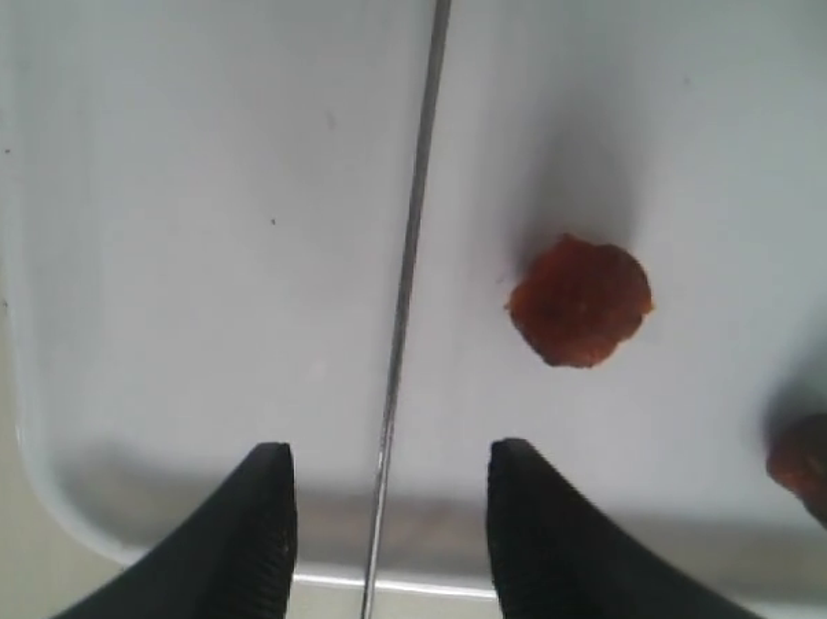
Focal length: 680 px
Aligning the TCP with the white rectangular tray @ (202, 158) requires a shift to the left.
The depth of the white rectangular tray @ (202, 158) is 14.1 cm.
To be level with the thin grey metal skewer @ (382, 490), the gripper must still advance 3.0 cm.
